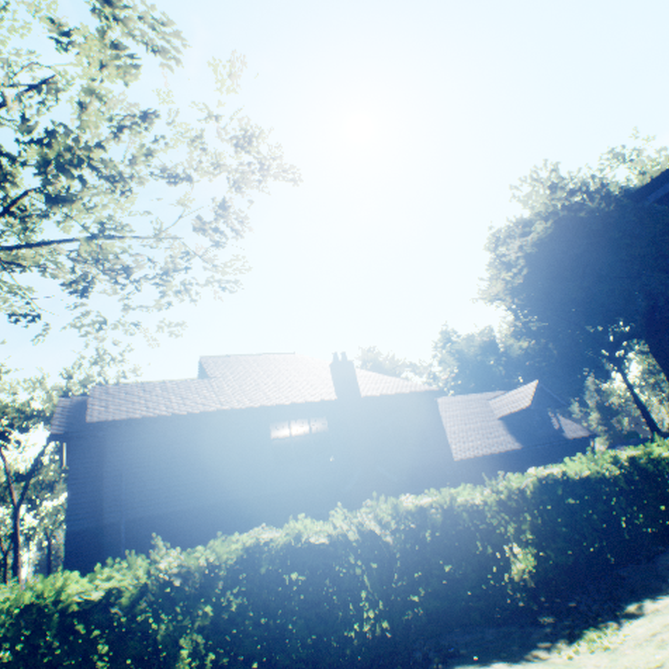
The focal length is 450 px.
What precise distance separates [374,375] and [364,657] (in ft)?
54.9

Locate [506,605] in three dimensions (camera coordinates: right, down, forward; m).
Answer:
(3.41, 5.33, 9.46)

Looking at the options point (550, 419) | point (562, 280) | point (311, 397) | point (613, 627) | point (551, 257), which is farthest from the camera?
point (562, 280)

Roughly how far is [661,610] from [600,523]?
3.95 m

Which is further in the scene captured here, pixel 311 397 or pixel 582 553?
pixel 311 397

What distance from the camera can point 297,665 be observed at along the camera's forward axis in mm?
7654

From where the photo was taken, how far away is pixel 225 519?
57.0 feet

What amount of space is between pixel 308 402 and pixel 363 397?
2791mm

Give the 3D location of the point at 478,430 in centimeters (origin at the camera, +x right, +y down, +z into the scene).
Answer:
(803, 527, 2574)

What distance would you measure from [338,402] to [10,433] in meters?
36.1

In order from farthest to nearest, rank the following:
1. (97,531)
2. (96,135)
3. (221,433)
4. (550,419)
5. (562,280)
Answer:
(562,280) > (550,419) > (221,433) > (97,531) > (96,135)

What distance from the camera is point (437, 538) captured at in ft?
32.6

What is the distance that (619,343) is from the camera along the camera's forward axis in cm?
5241

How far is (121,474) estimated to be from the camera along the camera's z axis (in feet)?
54.1

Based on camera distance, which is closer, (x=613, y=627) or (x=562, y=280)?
(x=613, y=627)

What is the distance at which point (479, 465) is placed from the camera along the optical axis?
23.1 m

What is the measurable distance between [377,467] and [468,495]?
998cm

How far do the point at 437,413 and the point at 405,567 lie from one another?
14574mm

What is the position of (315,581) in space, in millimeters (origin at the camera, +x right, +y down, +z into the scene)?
(-344, 4338, 8397)

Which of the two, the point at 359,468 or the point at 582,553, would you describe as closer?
the point at 582,553

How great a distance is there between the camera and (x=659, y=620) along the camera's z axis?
7.68 m

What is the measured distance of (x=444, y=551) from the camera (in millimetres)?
9844

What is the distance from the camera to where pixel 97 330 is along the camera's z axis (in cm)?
1046
